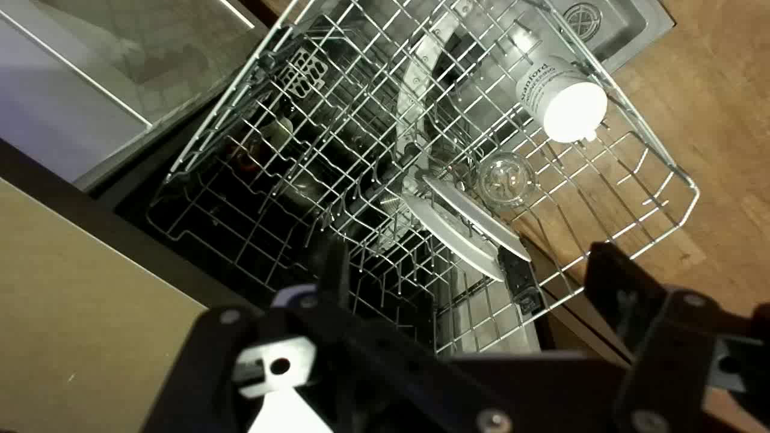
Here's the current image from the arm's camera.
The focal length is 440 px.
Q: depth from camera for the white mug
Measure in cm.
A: About 53.8 centimeters
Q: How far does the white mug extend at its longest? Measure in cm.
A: About 11.6 centimeters
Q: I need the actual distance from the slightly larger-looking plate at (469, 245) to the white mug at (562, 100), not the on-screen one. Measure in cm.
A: About 22.0 centimeters
